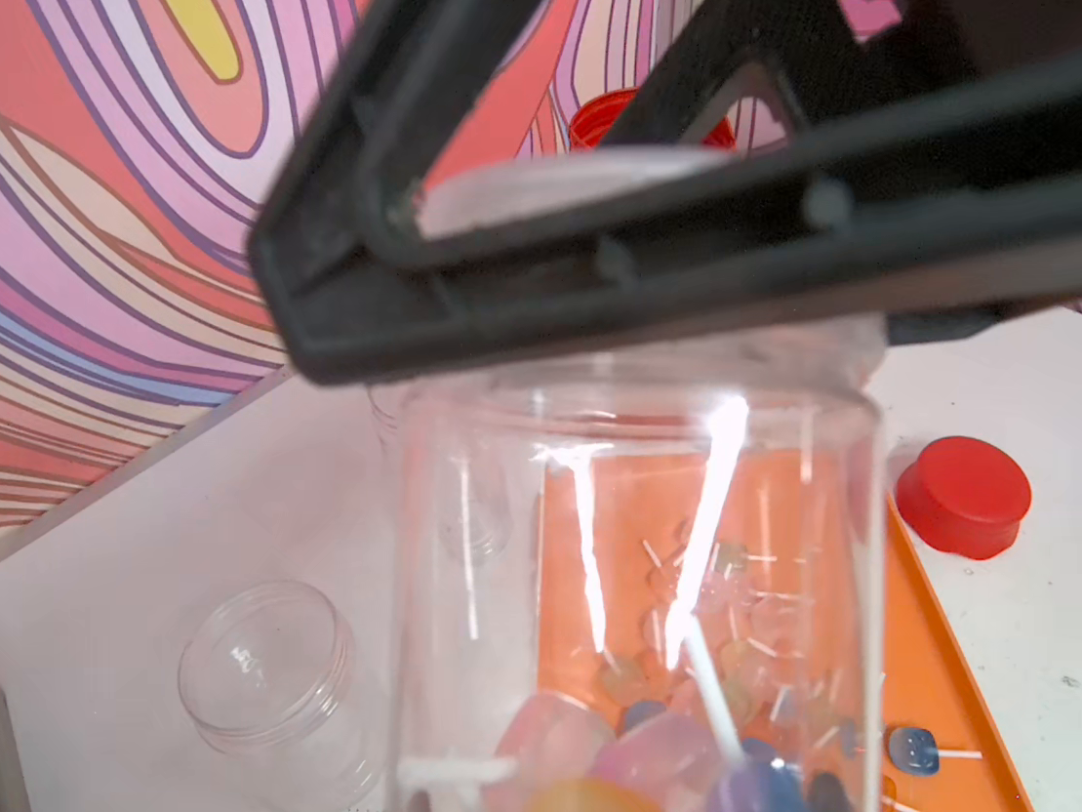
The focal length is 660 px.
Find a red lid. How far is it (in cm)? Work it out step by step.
Position in the image: (965, 494)
Endpoints: (939, 548), (986, 443)
Apparent size = sqrt((986 - 939)**2 + (548 - 443)**2) = 115 px
True size ~ 7.1 cm
Distance = focal length * true size / apparent size = 660 * 7.1 / 115 = 40.7 cm
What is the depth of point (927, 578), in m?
0.370
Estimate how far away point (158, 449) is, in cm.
47.7
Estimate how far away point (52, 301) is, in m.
0.401
